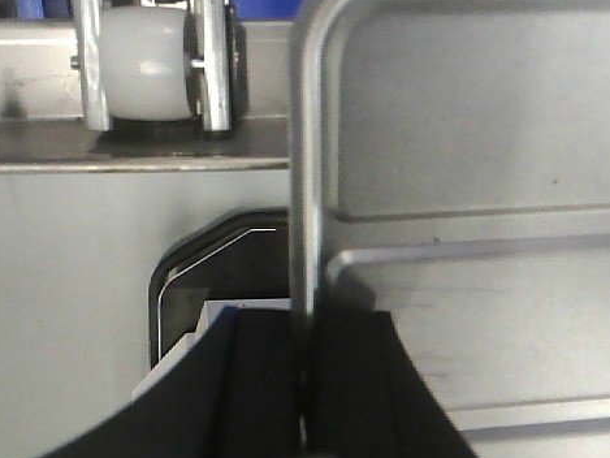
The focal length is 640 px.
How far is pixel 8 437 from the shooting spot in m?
0.97

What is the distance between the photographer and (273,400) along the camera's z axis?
9.0 cm

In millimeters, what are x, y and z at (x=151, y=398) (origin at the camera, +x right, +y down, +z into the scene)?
(-20, 22, 83)

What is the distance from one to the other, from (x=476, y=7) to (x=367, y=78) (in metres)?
0.02

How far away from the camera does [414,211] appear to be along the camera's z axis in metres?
0.12

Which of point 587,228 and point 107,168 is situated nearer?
point 587,228

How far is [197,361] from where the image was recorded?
9.6cm

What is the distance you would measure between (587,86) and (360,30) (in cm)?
4.5

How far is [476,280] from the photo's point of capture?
0.431 feet

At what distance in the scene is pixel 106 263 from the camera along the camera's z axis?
931 mm

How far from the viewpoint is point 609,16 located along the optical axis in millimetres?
116

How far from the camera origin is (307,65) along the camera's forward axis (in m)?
0.11

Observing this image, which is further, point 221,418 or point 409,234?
point 409,234

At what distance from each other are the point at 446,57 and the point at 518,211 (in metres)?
0.03

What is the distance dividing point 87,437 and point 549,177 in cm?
9.7

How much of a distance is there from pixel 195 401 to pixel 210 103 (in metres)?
0.14

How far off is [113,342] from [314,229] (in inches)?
36.06

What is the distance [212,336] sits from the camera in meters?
0.11

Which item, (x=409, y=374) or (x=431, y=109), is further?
(x=431, y=109)

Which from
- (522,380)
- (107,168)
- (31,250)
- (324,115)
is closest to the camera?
(324,115)

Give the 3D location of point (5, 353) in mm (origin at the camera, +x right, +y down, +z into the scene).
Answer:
(-425, 176, 905)

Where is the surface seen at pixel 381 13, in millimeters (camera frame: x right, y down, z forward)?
(13, -37, 109)

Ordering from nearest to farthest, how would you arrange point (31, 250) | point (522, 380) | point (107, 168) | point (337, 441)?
point (337, 441), point (522, 380), point (107, 168), point (31, 250)
